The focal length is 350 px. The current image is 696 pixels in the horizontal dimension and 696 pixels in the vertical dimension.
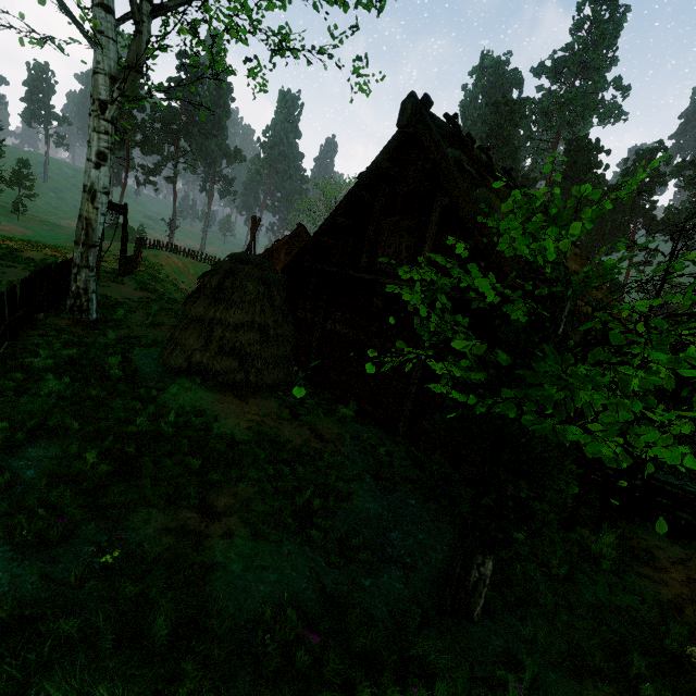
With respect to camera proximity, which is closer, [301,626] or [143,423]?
[301,626]

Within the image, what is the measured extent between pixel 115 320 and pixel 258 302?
5.98 metres

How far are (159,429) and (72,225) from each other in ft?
263

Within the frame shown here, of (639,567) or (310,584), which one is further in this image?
(639,567)

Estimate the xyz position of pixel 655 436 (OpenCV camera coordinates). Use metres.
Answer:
(1.66, 0.48, 1.88)

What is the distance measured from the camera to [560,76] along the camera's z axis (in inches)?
2785

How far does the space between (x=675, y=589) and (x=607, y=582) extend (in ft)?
3.90

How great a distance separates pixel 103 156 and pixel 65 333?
4816mm

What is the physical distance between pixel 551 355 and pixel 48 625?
476cm

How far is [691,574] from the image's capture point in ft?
19.1

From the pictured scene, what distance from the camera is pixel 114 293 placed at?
14375 millimetres

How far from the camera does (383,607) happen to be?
4.25m

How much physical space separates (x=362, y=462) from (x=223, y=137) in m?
87.6

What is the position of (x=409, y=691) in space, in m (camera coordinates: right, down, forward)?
(0.56, 3.15, 3.19)

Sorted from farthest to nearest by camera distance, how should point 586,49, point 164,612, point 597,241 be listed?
point 586,49 → point 597,241 → point 164,612

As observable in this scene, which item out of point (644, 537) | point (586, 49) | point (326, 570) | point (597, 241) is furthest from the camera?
point (586, 49)

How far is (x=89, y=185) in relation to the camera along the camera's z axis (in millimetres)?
9312

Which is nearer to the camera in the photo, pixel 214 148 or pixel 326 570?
pixel 326 570

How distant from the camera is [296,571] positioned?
4.35 metres

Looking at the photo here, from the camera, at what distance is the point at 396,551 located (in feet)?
16.9

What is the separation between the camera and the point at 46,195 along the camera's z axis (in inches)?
3034

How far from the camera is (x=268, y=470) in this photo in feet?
19.8

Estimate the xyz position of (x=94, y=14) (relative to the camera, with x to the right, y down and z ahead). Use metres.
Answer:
(-6.20, -8.14, 8.50)
